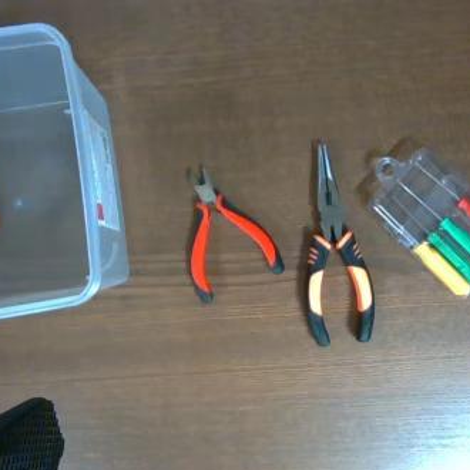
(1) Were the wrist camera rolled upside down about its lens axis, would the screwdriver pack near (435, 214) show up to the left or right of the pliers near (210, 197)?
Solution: left
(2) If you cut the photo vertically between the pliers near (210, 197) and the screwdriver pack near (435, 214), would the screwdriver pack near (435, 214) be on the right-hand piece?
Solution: yes
